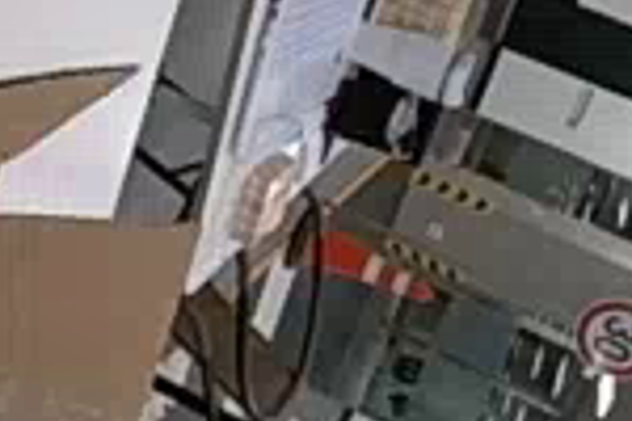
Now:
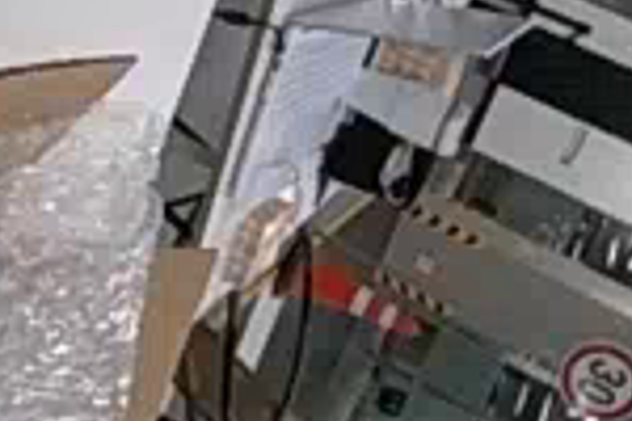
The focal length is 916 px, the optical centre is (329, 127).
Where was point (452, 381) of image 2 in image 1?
[467, 347]
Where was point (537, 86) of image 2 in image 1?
[540, 48]
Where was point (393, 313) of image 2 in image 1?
[406, 280]
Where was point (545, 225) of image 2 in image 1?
[554, 188]
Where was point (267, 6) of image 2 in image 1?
out of view
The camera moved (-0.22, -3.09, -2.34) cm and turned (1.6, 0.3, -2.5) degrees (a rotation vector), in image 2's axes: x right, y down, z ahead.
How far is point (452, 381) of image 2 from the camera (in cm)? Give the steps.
Same point in image 1: (467, 347)
Lens distortion: small
Without the rotation = (467, 347) rotated by (-1.6, -0.3, 2.5) degrees = (453, 380)
Shift in x = 453 - 452 = 1 px, too small to triangulate
Estimated depth ~ 1164.1 cm
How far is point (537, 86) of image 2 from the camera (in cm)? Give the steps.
Same point in image 1: (540, 48)
Lens distortion: small
Without the rotation = (540, 48) rotated by (-1.6, -0.3, 2.5) degrees = (537, 83)
Shift in y = 83 - 86 = -3 px, too small to triangulate
Estimated depth ~ 1076.1 cm
